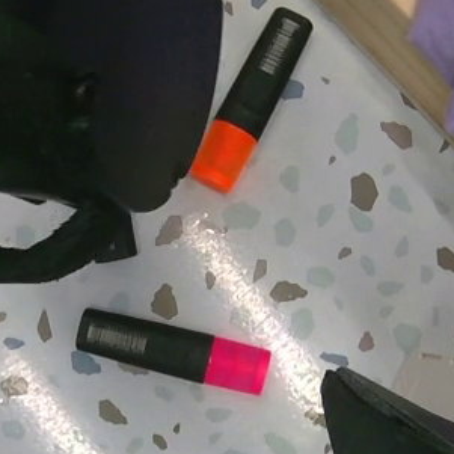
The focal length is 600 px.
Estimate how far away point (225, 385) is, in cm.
32.1
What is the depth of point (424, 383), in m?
0.296
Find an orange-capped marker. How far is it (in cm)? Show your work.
Pixel: (252, 98)
Edges: (208, 184), (294, 13)
Apparent size = √((294 - 208)² + (184 - 13)²) = 191 px
Actual size ≈ 10.6 cm
Depth = focal length × actual size / apparent size = 600 × 10.6 / 191 = 33.3 cm
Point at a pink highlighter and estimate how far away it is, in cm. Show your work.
Pixel: (181, 353)
Edges: (78, 327), (266, 374)
Apparent size = √((266 - 78)² + (374 - 327)²) = 194 px
Actual size ≈ 10.4 cm
Depth = focal length × actual size / apparent size = 600 × 10.4 / 194 = 32.2 cm
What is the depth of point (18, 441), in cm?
33.8
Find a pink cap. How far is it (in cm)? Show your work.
Pixel: (239, 365)
Edges: (210, 360), (266, 373)
Apparent size = √((266 - 210)² + (373 - 360)²) = 57 px
Actual size ≈ 3.1 cm
Depth = focal length × actual size / apparent size = 600 × 3.1 / 57 = 32.6 cm
